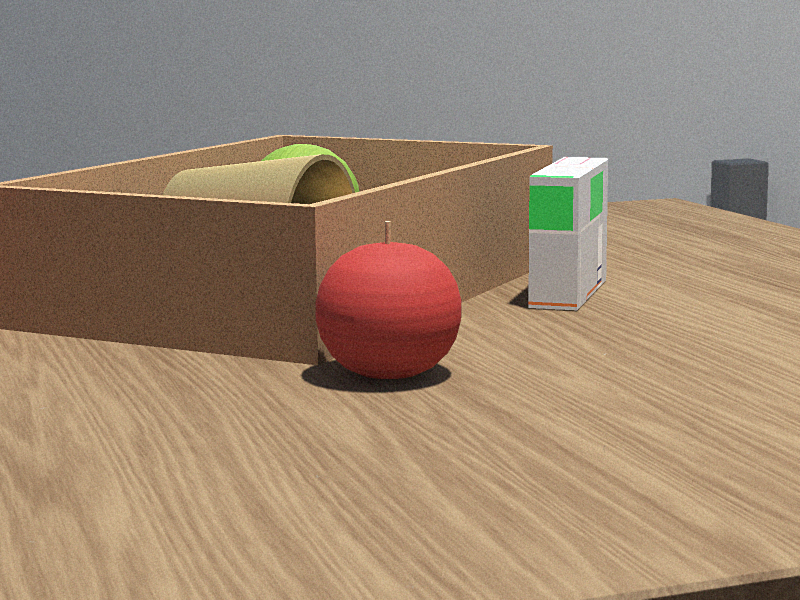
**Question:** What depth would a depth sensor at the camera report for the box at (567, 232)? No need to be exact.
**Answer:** around 84cm

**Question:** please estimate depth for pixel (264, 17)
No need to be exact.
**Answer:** around 450cm

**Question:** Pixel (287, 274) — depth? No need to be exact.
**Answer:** around 73cm

